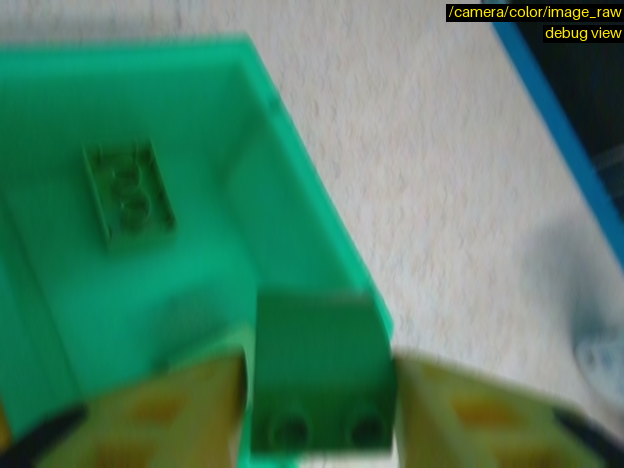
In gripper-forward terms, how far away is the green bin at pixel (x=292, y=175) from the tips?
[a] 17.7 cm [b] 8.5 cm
b
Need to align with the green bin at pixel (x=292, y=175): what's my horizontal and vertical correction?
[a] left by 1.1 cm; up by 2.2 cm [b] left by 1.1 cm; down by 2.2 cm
a
